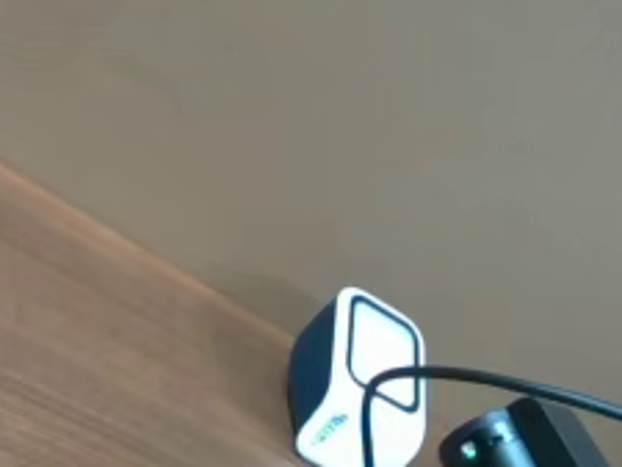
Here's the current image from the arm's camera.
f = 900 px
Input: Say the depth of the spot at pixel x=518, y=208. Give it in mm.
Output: 730
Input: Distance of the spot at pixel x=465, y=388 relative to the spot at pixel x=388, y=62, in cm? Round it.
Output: 32
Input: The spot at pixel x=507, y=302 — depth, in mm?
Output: 775
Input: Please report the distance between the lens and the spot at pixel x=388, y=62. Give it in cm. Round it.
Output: 66
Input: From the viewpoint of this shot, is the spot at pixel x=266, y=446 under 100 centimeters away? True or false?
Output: true
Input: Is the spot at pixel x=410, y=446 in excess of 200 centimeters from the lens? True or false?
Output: false
